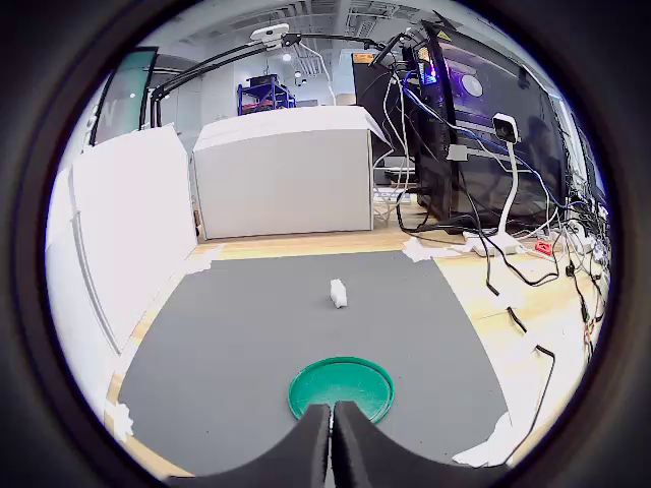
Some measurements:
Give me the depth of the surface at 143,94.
1.81 meters.

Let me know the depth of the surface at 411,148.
0.62 meters.

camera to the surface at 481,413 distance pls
0.16 meters.

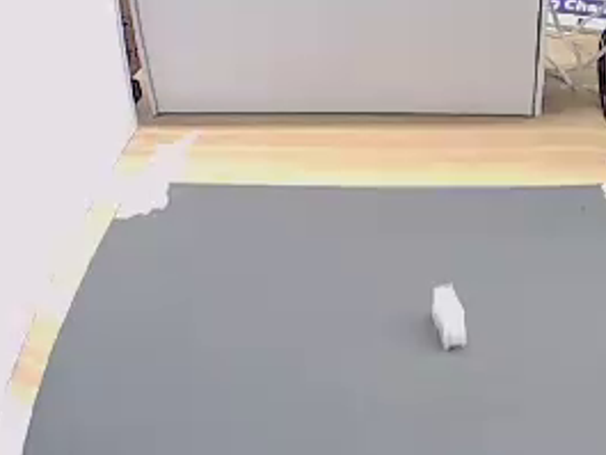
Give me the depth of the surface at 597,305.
0.33 meters.

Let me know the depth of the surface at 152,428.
0.31 meters.

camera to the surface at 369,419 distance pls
0.30 meters.

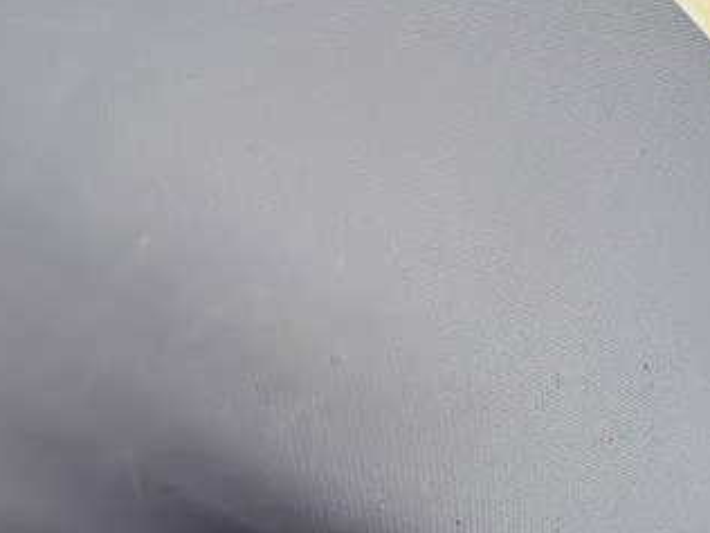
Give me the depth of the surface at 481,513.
0.08 meters.

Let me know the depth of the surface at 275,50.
0.08 meters.

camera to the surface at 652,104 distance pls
0.09 meters.

